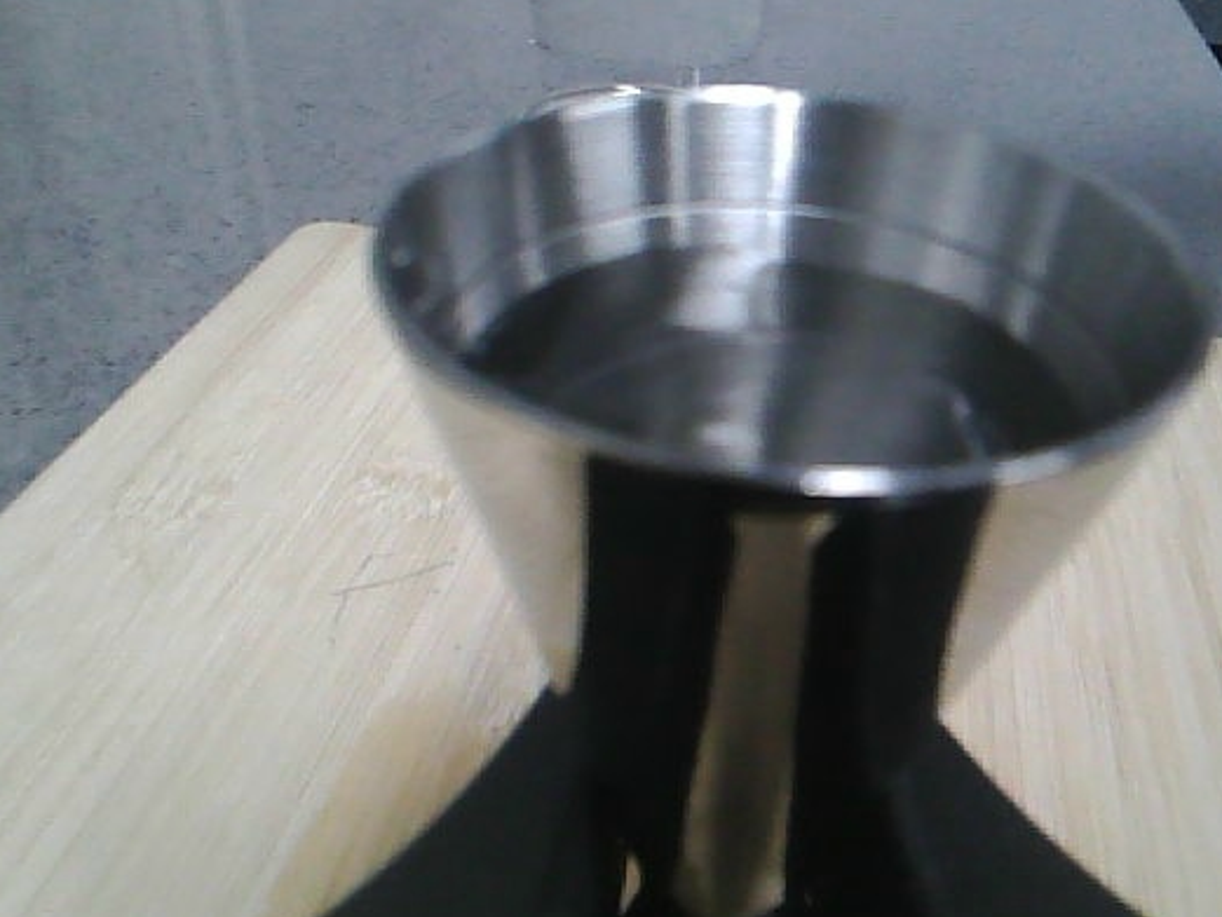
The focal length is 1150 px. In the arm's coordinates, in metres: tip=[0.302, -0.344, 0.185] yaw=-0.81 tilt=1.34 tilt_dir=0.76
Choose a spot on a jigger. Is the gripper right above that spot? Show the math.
Jigger: pixel (789, 399)
Spot straight below the gripper: (726, 706)
Error right in the image ≈ 0.003 m
Error up in the image ≈ -0.008 m (as if seen from straight overhead; perspective puts the point's pixel above the landing spot)
Image right, in the arm's axes = (cos(yaw), sin(yaw)) = (cos(-0.81), sin(-0.81)) = (0.689, -0.724)
Image up, in the arm's axes = (-sin(yaw), cos(yaw)) = (0.724, 0.689)
Move = error right × image right + error up × image up = 0.003 × (0.689, -0.724) + (-0.008) × (0.724, 0.689) = (-0.004, -0.008) m
New position = tip + move = (0.302, -0.344) + (-0.004, -0.008) = (0.298, -0.352) m
Length of the move = √((-0.004)² + (-0.008)²) = 0.009 m
Lined up (within 0.02 m)? 0.009 < 0.02, so yes
